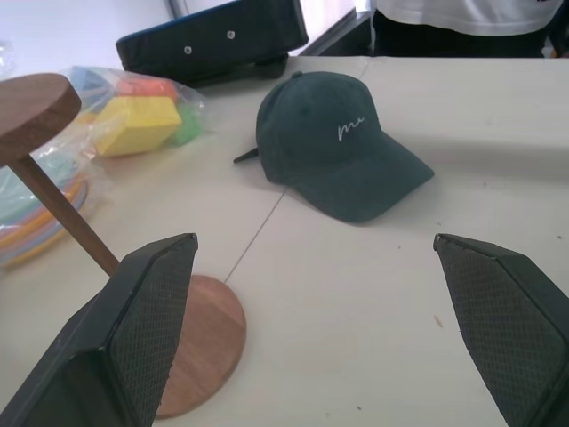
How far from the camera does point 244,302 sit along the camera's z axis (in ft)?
1.14

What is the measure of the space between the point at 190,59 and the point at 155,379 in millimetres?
674

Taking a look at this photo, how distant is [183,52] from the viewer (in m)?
0.64

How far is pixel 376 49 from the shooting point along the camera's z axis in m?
0.80

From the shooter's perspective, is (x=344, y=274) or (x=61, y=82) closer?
(x=61, y=82)

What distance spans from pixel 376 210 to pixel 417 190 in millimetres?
67

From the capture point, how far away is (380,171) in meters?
0.41

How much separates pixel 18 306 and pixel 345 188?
15.58 inches

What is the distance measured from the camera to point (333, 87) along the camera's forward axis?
42.1 centimetres

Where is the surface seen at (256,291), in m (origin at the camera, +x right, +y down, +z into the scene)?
(-0.029, 0.075, 0.353)

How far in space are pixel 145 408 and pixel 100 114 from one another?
1.649 ft

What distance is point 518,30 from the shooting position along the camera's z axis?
0.66 m

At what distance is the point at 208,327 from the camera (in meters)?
0.32

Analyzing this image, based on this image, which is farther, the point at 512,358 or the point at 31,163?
the point at 31,163

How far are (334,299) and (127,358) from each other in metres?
0.28

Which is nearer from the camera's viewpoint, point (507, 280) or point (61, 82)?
point (507, 280)

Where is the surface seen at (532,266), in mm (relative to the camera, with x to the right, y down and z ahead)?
(53, 11, 74)

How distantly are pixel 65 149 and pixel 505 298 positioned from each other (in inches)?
20.93

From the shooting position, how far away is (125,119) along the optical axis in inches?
18.63

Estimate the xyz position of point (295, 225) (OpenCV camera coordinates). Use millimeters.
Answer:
(12, 11, 411)

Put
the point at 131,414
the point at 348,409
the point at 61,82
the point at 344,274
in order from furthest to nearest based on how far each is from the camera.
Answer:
1. the point at 344,274
2. the point at 348,409
3. the point at 61,82
4. the point at 131,414

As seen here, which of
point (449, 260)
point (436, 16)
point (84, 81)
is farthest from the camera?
point (436, 16)

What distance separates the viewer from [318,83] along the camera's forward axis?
1.392ft
